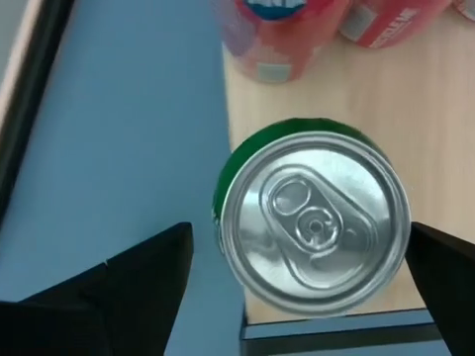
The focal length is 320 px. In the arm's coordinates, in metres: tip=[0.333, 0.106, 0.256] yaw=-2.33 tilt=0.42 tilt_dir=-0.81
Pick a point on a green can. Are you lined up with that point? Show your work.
Green can: at (316, 232)
Going straight down, the gripper lands at: (299, 237)
Offset right in the picture ≈ 0.004 m
Offset up in the picture ≈ 0.003 m
Picture right, in the arm's axes = (cos(yaw), sin(yaw)) = (cos(-2.33), sin(-2.33)) = (-0.688, -0.725)
Picture up, in the arm's axes = (-sin(yaw), cos(yaw)) = (0.725, -0.688)
Move = offset right · picture right + offset up · picture up = 0.004 · (-0.688, -0.725) + 0.003 · (0.725, -0.688) = (-0.001, -0.005) m
New position = tip + move = (0.333, 0.106) + (-0.001, -0.005) = (0.332, 0.101) m
Distance to move = √((-0.001)² + (-0.005)²) = 0.005 m
Lined up (within 0.02 m)? 0.005 < 0.02, so yes
